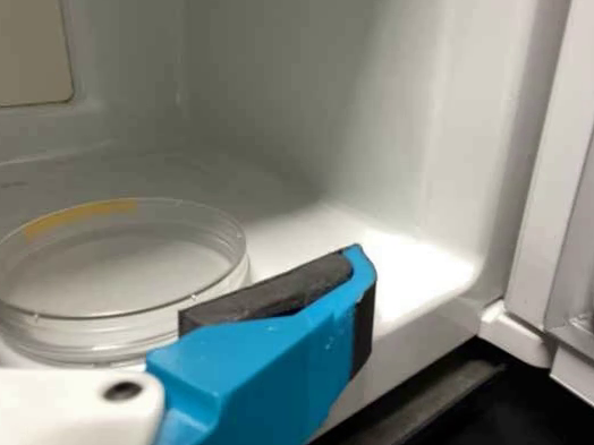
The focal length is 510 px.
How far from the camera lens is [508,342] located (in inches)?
8.80

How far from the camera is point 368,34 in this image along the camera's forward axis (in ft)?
0.73

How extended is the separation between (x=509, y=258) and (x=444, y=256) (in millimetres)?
26

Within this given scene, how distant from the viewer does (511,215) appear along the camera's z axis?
0.670ft

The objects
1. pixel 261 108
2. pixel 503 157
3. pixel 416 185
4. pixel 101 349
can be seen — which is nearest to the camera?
pixel 101 349

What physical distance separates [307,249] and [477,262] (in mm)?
73

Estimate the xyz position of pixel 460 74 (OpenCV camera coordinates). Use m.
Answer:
(0.062, -0.056, 0.192)

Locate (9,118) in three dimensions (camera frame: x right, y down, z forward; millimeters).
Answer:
(-184, -67, 322)

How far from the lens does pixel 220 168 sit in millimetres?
322

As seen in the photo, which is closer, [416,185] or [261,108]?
[416,185]

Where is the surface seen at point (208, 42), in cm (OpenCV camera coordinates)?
(-6.0, -12.2, 34.1)

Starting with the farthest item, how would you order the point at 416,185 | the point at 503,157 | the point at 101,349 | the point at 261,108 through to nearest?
the point at 261,108
the point at 416,185
the point at 503,157
the point at 101,349

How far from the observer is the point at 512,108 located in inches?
7.17

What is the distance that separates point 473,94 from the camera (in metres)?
0.19

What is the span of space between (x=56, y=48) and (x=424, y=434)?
0.31 meters

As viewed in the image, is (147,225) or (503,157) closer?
(503,157)

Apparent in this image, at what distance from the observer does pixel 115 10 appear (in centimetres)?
33.5

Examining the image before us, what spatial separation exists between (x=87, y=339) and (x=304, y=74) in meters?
0.17

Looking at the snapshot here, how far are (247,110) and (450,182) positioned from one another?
158 millimetres

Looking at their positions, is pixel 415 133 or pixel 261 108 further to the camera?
pixel 261 108

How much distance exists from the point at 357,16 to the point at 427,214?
94 mm

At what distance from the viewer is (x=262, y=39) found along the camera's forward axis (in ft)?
0.96

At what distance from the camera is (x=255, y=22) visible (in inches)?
11.53
